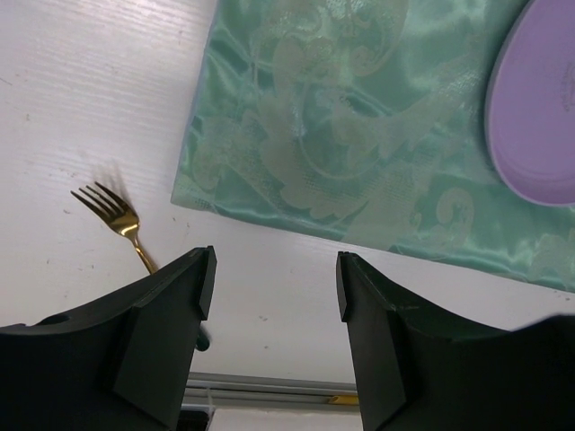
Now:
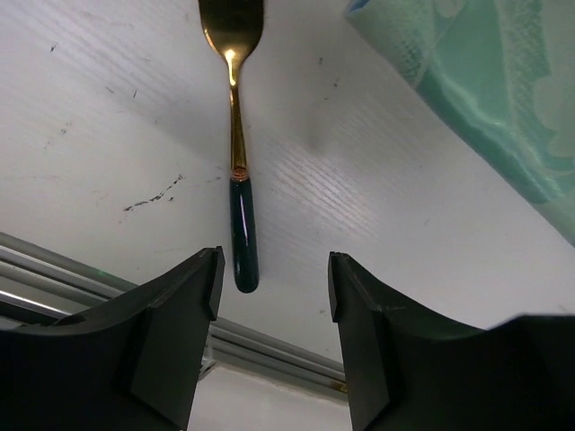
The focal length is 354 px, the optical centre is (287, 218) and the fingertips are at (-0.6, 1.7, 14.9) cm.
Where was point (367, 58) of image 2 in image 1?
[193, 211]
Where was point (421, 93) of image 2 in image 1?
[226, 216]
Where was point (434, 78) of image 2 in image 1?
[224, 211]
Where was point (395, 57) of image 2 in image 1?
[200, 210]
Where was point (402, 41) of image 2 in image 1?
[198, 204]
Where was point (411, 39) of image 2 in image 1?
[200, 203]
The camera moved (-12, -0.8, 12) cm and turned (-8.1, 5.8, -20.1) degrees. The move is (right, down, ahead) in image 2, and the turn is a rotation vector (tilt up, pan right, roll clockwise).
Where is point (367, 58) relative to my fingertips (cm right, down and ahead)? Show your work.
Same point in image 1: (193, 211)
Lens distortion: small
Corrected for the turn = (193, 211) rotated by (8.1, -5.8, 20.1) degrees = (169, 120)
Shift in x = 169 - 367 = -198 px
Pixels from centre = 169 - 287 = -118 px
Depth = (focal length * move right - pixels from centre * move ahead) / shift = (354 * (-12) - (-118) * 12) / (-198) = (-4248 - (-1416)) / (-198) = -2832 / (-198) = 14.3 cm
Right of the camera = (x - centre x) * depth / focal length = (367 - 287) * 14.3 / 354 = 3.2 cm
Down from the camera = (y - centre y) * depth / focal length = (58 - 218) * 14.3 / 354 = -6.5 cm
Offset = (right, down, depth) - fingertips = (3.2, -6.5, 14.3) - (-0.6, 1.7, 14.9) = (3.8, -8.2, -0.6) cm
Between the fingers? no
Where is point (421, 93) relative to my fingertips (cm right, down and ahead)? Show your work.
Same point in image 1: (226, 216)
Lens distortion: small
Corrected for the turn = (226, 216) rotated by (8.1, -5.8, 20.1) degrees = (201, 138)
Shift in x = 201 - 421 = -220 px
Pixels from centre = 201 - 287 = -86 px
Depth = (focal length * move right - pixels from centre * move ahead) / shift = (354 * (-12) - (-86) * 12) / (-220) = (-4248 - (-1032)) / (-220) = -3216 / (-220) = 14.6 cm
Right of the camera = (x - centre x) * depth / focal length = (421 - 287) * 14.6 / 354 = 5.5 cm
Down from the camera = (y - centre y) * depth / focal length = (93 - 218) * 14.6 / 354 = -5.2 cm
Offset = (right, down, depth) - fingertips = (5.5, -5.2, 14.6) - (-0.6, 1.7, 14.9) = (6.1, -6.9, -0.3) cm
Between the fingers? no
